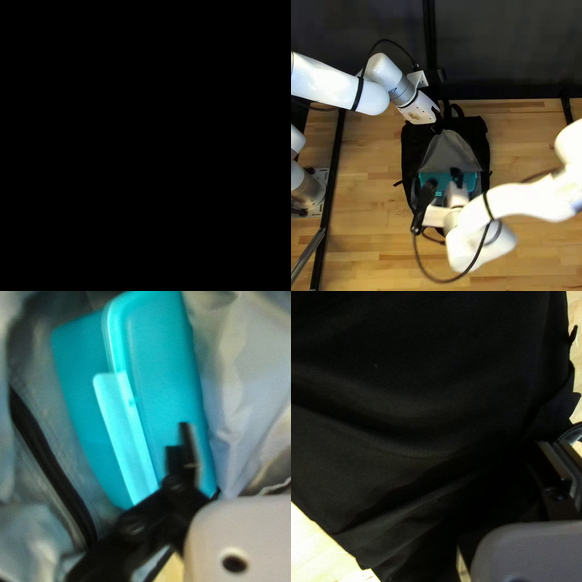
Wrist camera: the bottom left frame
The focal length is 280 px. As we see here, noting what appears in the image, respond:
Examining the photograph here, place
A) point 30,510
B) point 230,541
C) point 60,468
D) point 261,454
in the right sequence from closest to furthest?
point 230,541
point 30,510
point 60,468
point 261,454

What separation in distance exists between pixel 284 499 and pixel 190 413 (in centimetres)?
14.2

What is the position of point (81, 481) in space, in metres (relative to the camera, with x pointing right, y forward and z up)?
(-0.052, 0.235, -0.037)

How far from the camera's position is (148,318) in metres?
0.17

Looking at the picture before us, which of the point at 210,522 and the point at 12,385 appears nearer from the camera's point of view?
the point at 210,522

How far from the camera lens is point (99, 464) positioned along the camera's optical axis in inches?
9.00

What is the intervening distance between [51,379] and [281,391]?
191 mm

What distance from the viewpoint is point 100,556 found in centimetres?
8.8

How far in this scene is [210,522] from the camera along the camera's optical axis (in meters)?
0.07

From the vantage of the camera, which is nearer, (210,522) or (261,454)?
(210,522)

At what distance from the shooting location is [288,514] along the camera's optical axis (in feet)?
0.24

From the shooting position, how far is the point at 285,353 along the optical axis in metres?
0.23

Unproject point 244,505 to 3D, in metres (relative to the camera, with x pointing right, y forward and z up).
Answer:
(0.027, 0.076, -0.019)

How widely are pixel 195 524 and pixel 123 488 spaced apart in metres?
0.16

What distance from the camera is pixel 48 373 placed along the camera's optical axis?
213 millimetres

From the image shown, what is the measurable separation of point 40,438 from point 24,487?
1.42 inches

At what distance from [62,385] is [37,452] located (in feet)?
0.17

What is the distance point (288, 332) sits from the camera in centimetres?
23.3

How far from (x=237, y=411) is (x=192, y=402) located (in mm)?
36

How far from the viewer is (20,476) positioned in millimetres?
201

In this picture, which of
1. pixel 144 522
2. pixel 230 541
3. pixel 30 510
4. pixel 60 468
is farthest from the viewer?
pixel 60 468

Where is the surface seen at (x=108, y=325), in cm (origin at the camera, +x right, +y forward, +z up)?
(-2.1, 15.8, 6.2)

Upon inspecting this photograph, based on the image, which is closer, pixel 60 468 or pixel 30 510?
pixel 30 510
